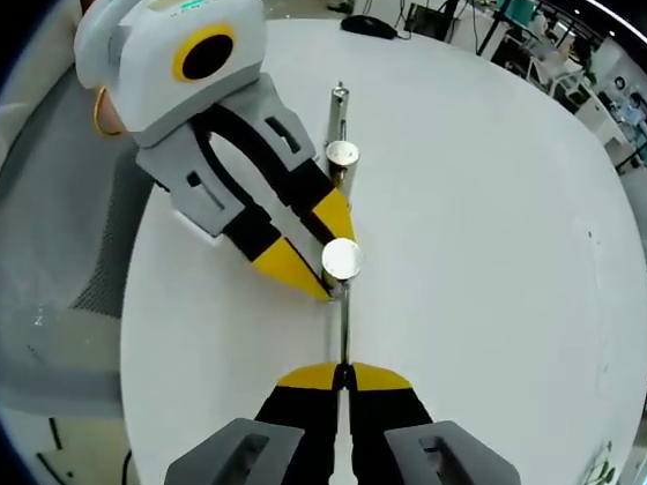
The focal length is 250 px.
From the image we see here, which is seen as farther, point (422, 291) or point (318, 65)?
point (318, 65)

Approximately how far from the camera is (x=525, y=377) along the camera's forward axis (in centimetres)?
14.2

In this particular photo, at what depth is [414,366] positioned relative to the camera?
150mm

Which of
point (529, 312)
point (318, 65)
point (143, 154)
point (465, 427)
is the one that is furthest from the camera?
point (318, 65)

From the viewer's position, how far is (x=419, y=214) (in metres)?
0.19

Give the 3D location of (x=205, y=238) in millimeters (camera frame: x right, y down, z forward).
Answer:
(-94, -4, 178)

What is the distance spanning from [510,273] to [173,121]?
0.897 feet

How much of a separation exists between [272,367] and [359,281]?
87mm

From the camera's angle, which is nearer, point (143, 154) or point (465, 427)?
point (143, 154)

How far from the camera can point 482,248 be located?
0.19 metres

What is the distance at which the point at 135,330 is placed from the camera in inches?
5.79

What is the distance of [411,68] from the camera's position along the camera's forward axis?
29.3 centimetres

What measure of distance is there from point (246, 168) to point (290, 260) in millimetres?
123

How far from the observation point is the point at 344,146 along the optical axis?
13.4cm

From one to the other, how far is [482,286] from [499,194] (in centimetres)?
11.3

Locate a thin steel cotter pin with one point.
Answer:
[346,322]

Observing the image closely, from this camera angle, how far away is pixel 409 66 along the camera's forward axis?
296mm

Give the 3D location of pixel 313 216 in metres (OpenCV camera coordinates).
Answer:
(-0.005, -0.014, 0.130)
